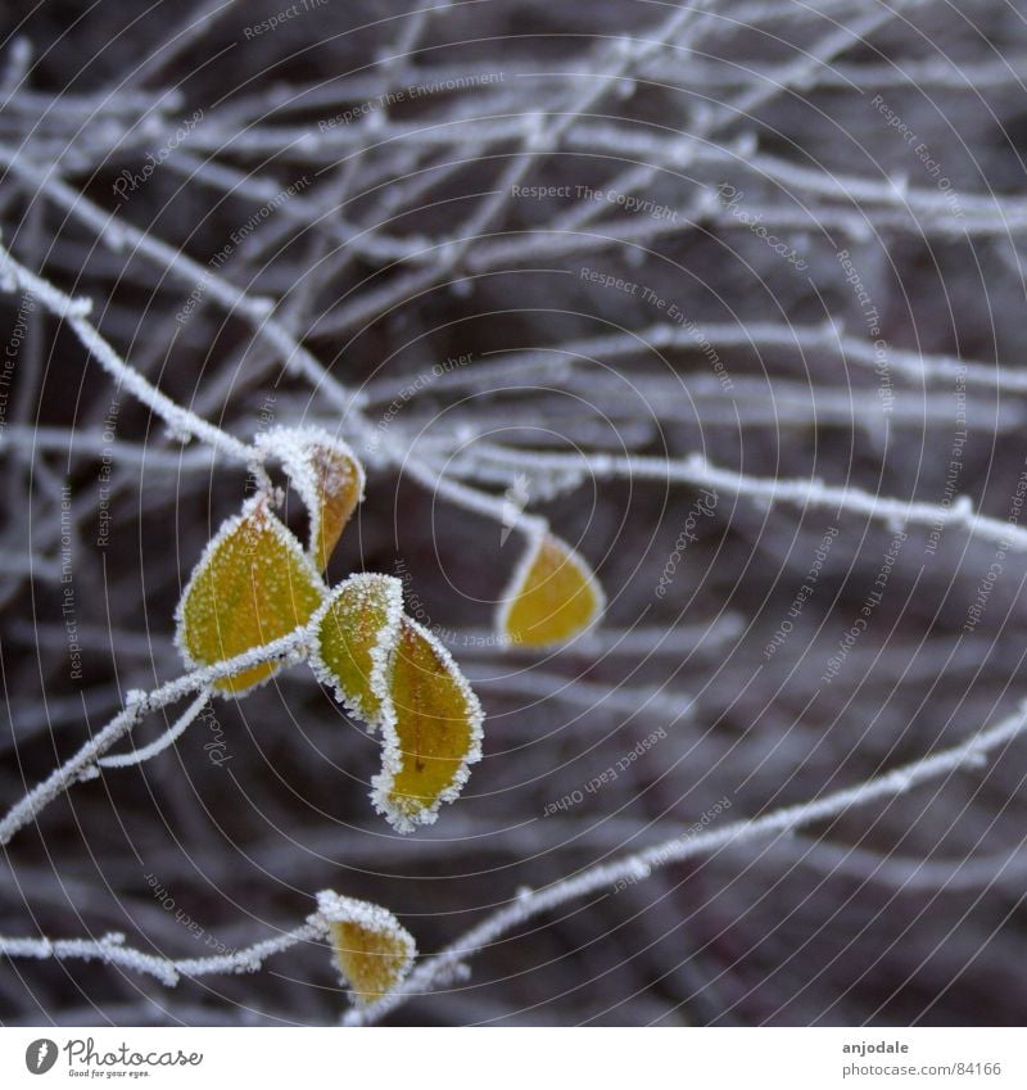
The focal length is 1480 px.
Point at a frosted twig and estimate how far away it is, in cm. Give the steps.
Pixel: (159, 741)
Opposite edges: (100, 767), (209, 697)
Size in the image = sqrt((209 - 100)^2 + (767 - 697)^2) = 130 px
True size: about 1.7 cm
Depth = focal length * true size / size in the image = 1480 * 1.7 / 130 = 19.4 cm
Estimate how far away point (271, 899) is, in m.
0.196
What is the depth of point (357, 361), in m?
0.192
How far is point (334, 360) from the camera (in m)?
0.192
